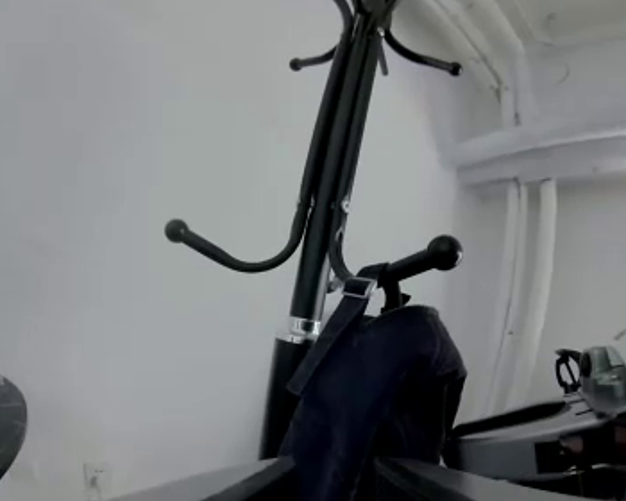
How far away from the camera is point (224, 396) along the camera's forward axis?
0.760 metres

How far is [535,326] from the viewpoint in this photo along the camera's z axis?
3.448ft

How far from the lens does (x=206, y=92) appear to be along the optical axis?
2.758 feet

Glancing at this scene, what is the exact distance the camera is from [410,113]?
53.76 inches

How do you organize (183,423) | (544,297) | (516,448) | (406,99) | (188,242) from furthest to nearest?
(406,99)
(544,297)
(183,423)
(188,242)
(516,448)

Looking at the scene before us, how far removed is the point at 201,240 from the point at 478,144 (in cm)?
162.9

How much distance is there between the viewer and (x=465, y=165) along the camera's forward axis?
152.2cm

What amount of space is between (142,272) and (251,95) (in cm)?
67.3

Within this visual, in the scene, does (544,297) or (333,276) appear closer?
(333,276)

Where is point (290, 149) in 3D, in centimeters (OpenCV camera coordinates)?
(-8.0, -35.9, 97.7)

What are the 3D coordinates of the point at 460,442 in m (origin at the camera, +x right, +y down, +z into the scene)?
(0.096, 0.120, 0.129)

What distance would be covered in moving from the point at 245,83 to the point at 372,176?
610 millimetres

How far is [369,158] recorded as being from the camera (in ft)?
3.864

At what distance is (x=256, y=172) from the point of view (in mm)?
905

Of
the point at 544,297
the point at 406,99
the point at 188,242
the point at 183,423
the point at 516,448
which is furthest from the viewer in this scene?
the point at 406,99

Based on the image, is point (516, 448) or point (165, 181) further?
point (165, 181)

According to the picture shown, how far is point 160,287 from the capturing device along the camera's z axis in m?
0.717

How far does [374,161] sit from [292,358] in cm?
112.0

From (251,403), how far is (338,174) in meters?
0.827

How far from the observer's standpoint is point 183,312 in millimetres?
741

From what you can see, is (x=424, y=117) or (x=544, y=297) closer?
(x=544, y=297)

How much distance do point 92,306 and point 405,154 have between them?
1.387 metres

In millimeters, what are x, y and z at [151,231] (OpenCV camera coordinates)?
(-451, -70, 724)
